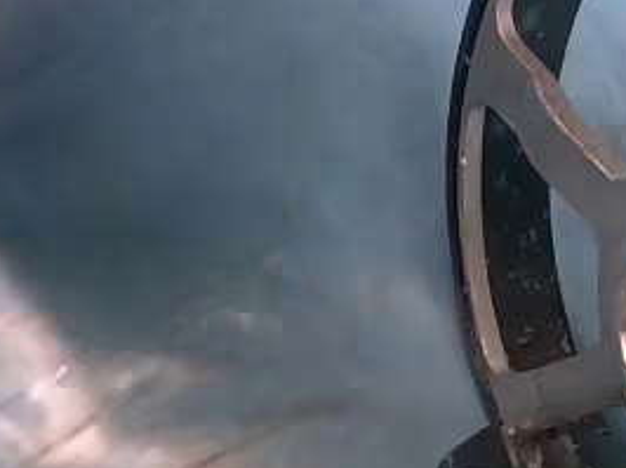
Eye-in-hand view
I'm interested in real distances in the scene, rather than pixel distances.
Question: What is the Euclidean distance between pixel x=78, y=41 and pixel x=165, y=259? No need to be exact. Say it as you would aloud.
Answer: three centimetres

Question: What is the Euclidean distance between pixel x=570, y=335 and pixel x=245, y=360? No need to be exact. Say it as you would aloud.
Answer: four centimetres

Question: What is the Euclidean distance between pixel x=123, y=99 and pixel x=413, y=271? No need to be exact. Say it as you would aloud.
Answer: four centimetres

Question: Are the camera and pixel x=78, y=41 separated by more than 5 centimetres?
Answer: yes

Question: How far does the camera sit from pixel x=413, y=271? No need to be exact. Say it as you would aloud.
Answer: twelve centimetres

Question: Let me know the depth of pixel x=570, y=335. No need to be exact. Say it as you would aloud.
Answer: ten centimetres

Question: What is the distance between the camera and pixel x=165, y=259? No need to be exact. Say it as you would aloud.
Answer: twelve centimetres

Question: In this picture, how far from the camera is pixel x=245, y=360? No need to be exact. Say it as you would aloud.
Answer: eleven centimetres

